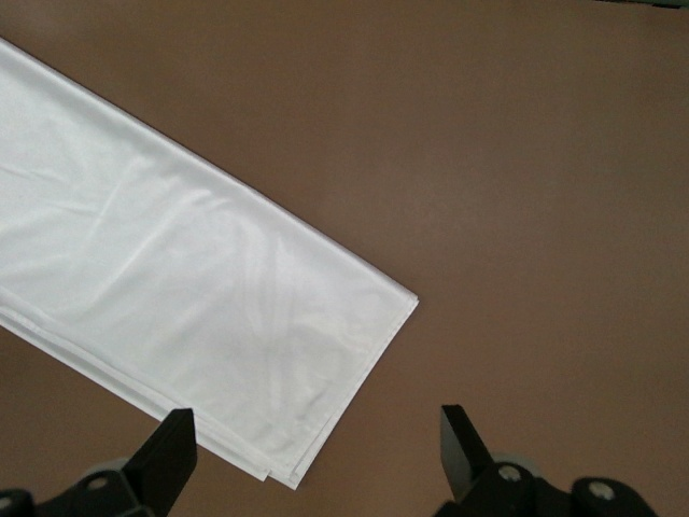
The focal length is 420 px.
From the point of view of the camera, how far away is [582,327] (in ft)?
1.98

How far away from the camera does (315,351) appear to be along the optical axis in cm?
60.6

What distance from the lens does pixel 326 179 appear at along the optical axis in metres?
0.60

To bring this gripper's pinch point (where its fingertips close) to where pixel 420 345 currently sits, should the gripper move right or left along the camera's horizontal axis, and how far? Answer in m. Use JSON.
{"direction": "right", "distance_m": 0.117}

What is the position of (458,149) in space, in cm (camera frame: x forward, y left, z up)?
(59.4, -15.8, 15.9)

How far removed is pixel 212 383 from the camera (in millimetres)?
608

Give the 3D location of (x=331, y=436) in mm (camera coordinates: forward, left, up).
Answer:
(613, 24, -261)

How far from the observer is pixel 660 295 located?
600 millimetres

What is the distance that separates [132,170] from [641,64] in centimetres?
74.2

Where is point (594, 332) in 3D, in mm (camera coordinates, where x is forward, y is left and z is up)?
(604, -362, -105)

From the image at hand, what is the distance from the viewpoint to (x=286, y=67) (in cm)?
59.1

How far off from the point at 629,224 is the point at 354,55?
0.46m

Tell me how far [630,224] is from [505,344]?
249mm

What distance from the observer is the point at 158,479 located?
0.389ft

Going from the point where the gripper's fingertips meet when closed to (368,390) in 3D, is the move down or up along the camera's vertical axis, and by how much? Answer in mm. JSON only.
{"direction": "down", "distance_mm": 131}

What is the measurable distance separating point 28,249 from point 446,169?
0.62 metres

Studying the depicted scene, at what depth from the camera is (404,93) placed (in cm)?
59.1

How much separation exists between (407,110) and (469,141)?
10.0 cm

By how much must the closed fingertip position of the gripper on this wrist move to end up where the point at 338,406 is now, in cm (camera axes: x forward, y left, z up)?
(44.6, 0.2, -15.5)

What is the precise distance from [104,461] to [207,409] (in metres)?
0.17

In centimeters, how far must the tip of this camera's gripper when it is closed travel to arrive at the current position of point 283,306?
44.6

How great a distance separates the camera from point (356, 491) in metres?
0.62
